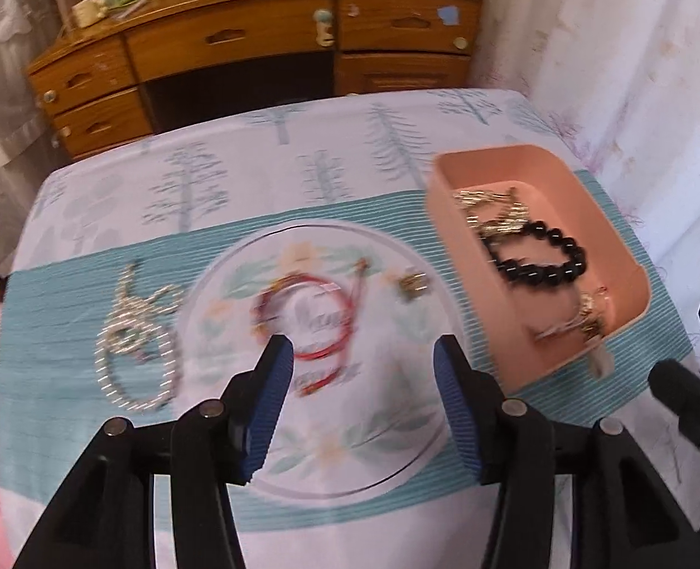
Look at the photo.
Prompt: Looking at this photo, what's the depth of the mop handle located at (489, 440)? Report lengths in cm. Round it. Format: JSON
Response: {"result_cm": null}

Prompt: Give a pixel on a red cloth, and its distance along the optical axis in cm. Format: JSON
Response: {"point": null, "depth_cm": null}

Prompt: Along the viewing direction, how far away is the wooden desk located at (262, 38)? Report lengths in cm. Round it. Format: JSON
Response: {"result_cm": 59}

